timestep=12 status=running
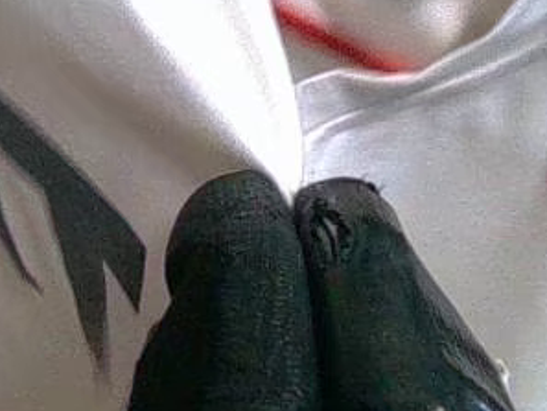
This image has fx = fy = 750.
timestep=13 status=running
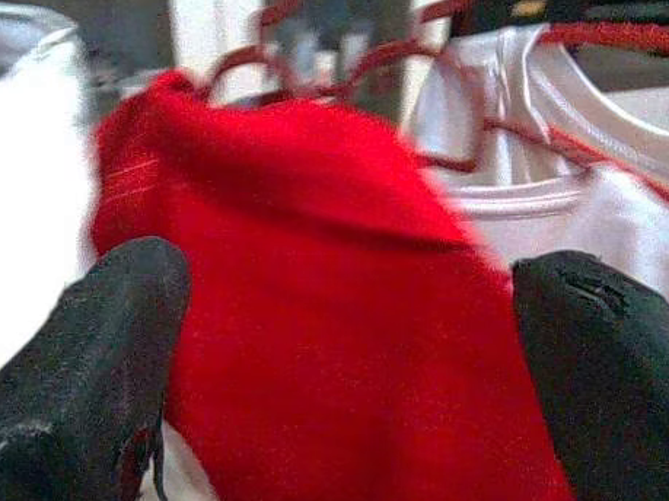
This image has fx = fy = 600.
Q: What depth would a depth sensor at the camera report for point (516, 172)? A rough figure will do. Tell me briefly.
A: It's 29 cm away.
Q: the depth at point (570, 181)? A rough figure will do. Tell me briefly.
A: 27 cm from the camera.
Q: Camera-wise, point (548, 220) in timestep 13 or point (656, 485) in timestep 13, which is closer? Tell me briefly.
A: Point (656, 485) in timestep 13.
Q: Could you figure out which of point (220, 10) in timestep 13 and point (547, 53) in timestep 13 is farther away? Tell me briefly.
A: I'd go with point (220, 10) in timestep 13.
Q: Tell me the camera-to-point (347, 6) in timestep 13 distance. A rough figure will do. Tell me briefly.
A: I'd say 91 cm.
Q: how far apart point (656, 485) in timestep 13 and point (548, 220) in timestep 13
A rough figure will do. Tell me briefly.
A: Around 21 cm.
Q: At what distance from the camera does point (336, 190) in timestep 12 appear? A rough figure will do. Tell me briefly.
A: 9 cm.
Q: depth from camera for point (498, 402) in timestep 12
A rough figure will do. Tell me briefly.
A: Somewhere near 6 cm.
